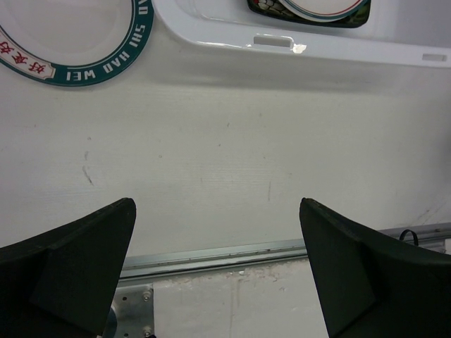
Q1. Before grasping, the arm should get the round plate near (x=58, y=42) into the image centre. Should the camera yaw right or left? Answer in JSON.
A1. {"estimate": "left"}

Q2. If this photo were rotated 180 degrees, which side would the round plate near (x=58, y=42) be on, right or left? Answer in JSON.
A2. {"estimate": "right"}

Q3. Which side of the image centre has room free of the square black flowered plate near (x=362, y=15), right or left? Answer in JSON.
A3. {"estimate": "left"}

